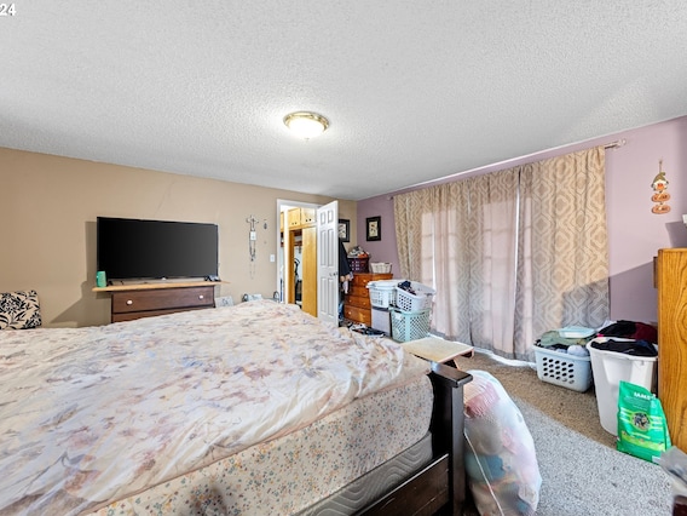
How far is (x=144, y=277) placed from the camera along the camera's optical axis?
3411 millimetres

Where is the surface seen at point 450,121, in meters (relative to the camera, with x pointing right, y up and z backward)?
(0.88, 1.11, -2.30)

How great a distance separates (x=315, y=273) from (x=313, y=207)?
1177 millimetres

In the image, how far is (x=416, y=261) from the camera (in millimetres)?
4378

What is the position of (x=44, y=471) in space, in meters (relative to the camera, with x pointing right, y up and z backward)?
(-0.69, -0.49, -0.67)

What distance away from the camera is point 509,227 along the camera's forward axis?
3273 mm

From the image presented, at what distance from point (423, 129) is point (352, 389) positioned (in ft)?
7.29

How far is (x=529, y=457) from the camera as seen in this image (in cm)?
131

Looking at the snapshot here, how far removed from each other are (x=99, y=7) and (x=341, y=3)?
106 cm

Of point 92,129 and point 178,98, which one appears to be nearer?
point 178,98

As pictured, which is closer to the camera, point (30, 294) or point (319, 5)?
point (319, 5)

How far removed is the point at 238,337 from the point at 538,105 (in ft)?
8.60

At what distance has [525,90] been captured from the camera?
1.85 meters

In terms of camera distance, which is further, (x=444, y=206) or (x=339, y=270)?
(x=339, y=270)

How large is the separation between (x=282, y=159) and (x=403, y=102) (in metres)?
1.63

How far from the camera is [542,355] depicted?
8.76 ft

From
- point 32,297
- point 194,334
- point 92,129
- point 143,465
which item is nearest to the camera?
point 143,465

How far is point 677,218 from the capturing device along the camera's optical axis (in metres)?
2.27

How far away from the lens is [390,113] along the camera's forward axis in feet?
7.14

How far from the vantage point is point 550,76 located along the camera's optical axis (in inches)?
67.4

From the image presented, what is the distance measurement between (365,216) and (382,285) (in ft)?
5.54

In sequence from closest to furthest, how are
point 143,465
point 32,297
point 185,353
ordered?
point 143,465, point 185,353, point 32,297

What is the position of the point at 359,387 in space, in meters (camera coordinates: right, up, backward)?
(0.06, -0.48, -1.05)
